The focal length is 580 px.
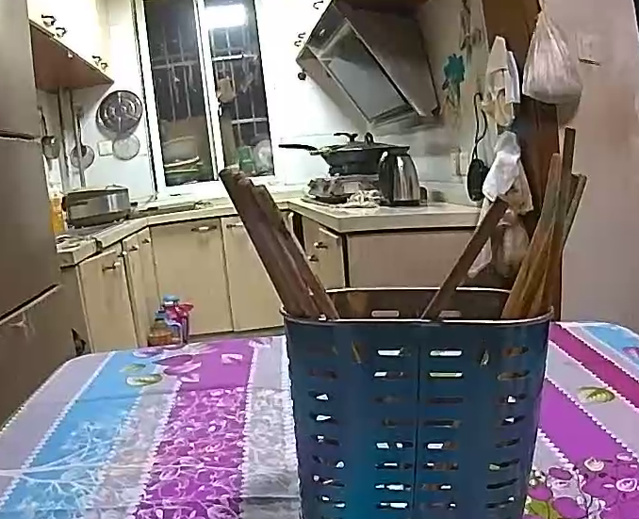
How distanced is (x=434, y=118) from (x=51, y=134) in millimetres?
2108

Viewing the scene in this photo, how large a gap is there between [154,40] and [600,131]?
111.39 inches

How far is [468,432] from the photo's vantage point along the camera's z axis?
11.94 inches

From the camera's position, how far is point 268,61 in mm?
3596

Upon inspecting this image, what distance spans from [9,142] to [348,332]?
1.04 m

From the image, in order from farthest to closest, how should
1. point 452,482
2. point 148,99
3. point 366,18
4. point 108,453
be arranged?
point 148,99 → point 366,18 → point 108,453 → point 452,482

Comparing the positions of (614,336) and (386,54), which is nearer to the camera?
(614,336)

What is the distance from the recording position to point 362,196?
2265 millimetres

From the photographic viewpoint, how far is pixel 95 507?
0.37 metres

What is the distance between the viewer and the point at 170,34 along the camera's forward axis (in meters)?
3.48

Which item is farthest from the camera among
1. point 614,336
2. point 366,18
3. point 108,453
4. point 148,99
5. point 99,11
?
point 148,99

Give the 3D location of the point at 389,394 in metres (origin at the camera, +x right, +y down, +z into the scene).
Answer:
(0.038, 0.071, 0.304)

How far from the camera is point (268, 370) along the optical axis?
637 mm

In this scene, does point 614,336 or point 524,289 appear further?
point 614,336

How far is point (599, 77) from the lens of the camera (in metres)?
1.53

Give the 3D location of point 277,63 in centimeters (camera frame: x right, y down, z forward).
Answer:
(-23.1, -127.6, 359.9)

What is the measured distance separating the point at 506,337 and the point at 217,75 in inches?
141.38

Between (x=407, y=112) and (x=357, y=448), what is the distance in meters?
2.34

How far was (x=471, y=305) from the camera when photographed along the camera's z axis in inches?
14.32

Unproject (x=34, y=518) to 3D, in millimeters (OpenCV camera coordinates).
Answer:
(-208, 182, 356)

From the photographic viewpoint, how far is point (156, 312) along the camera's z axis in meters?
2.95

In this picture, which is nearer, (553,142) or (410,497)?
(410,497)

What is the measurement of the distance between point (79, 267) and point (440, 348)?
1.62m
